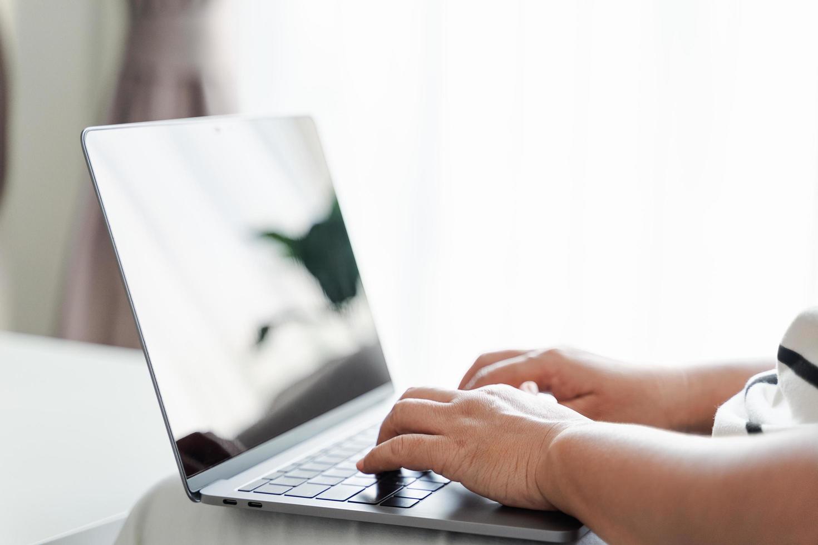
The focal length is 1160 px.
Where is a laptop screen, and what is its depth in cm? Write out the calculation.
Location: (237, 277)
Edges: (183, 123), (289, 429)
Size in pixels = sqrt((289 - 183)^2 + (429 - 123)^2) = 324 px
Actual size ≈ 19.5 cm
Depth = focal length * actual size / size in pixels = 1160 * 19.5 / 324 = 69.8 cm
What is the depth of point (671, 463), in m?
0.527
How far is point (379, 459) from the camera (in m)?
0.606
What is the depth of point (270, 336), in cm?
71.8
